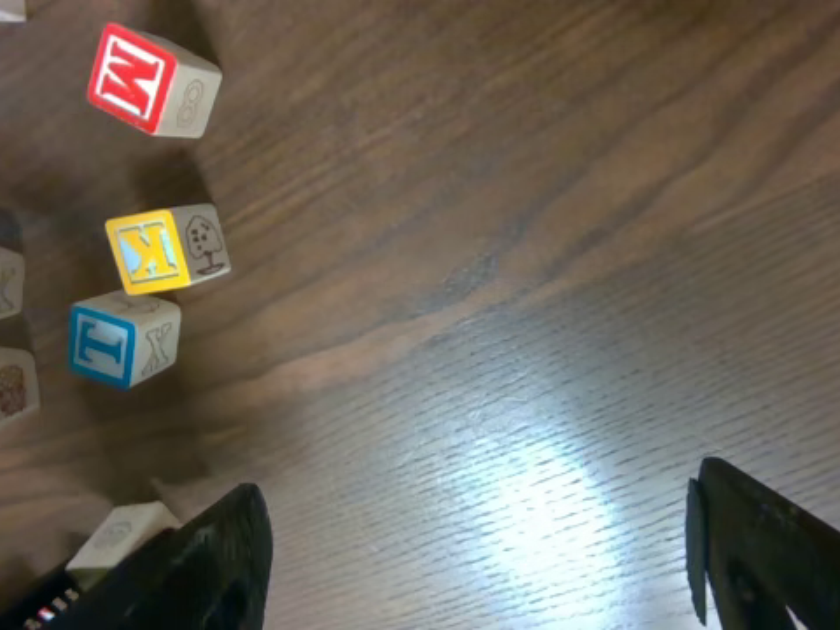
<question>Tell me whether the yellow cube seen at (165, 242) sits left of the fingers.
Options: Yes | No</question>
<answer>Yes</answer>
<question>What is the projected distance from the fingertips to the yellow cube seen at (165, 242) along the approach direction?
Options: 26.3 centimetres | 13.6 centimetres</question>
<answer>13.6 centimetres</answer>
